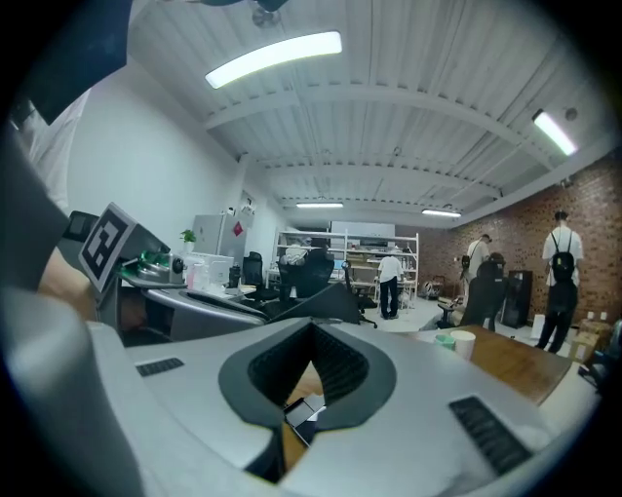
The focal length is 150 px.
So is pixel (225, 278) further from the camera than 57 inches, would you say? No.
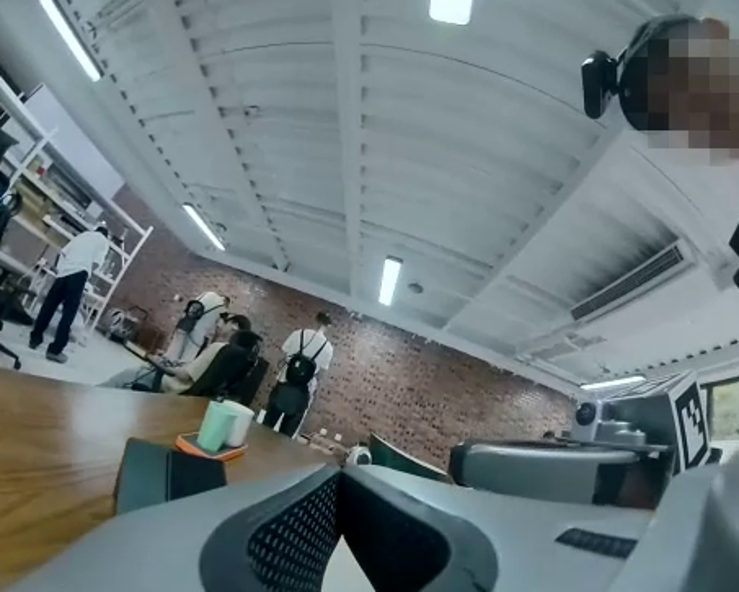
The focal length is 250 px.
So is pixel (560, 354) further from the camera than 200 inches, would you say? No.
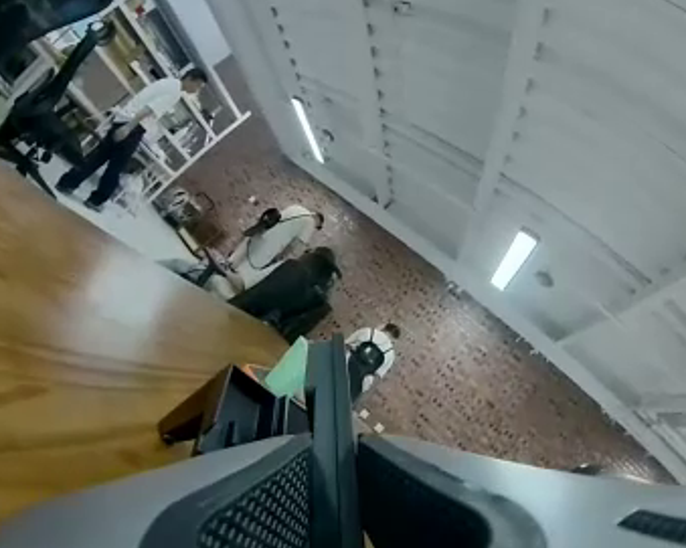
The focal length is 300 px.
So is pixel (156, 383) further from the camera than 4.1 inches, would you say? Yes.
